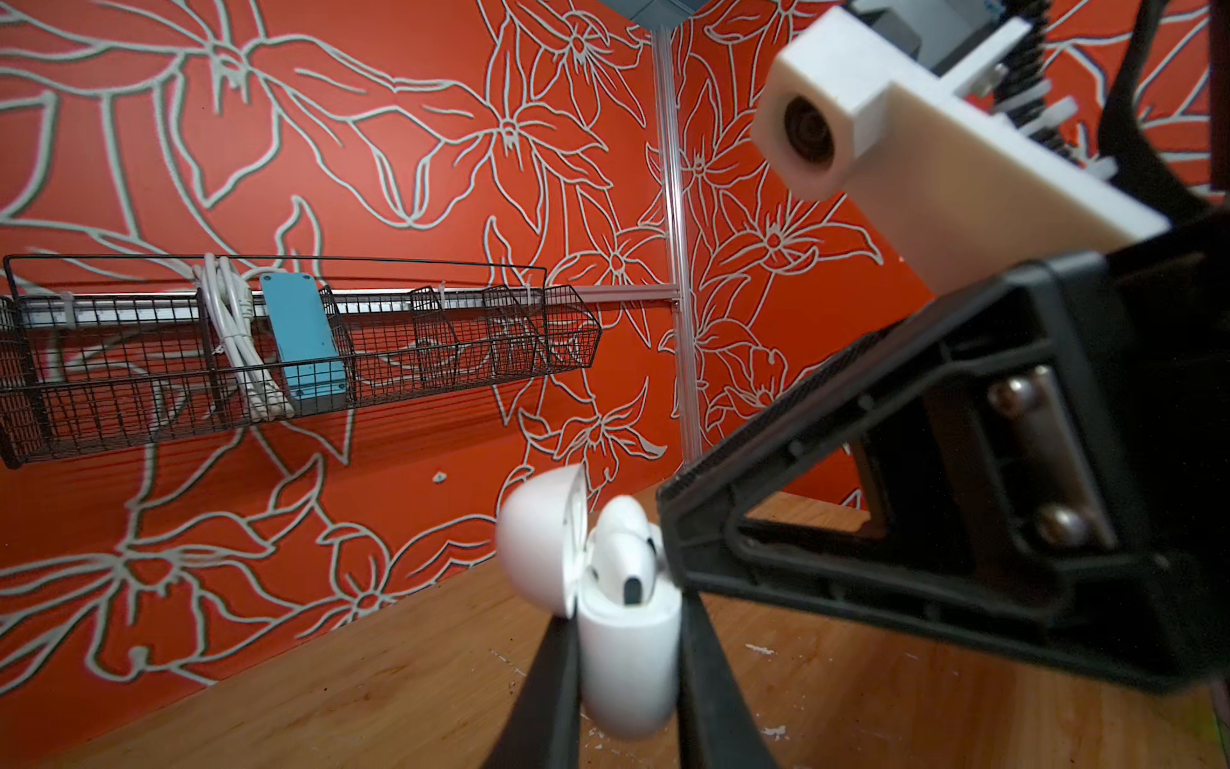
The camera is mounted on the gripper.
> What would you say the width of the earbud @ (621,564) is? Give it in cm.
1.3 cm.
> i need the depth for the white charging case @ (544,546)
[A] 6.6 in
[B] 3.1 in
B
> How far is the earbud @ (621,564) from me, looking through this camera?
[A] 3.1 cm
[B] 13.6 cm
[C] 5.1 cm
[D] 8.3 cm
D
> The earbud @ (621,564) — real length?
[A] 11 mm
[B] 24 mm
B
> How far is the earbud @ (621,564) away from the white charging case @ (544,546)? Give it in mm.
15 mm.
